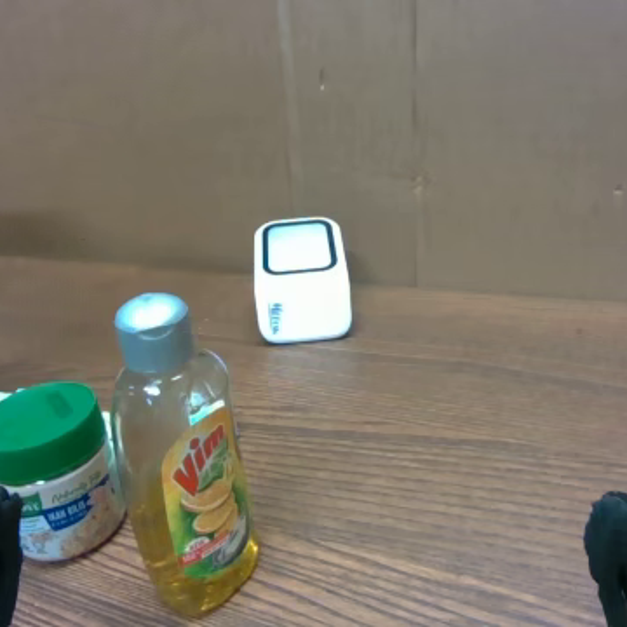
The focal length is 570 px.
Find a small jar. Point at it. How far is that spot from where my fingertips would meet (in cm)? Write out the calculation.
Where the fingertips would meet: at (317, 518), depth ≈ 9.5 cm
Small jar: at (39, 436), depth ≈ 29.7 cm
Forward = object depth - fingertip depth = 29.7 - 9.5 = 20.2 cm
Right of the fingertips ≈ -14.8 cm
Down from the fingertips ≈ 3.1 cm
Distance = √(forward² + right² + down²) = √(20.2² + (-14.8)² + 3.1²) = 25.2 cm
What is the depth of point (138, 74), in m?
0.678
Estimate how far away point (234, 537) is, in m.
0.285
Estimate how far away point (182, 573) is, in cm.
27.4
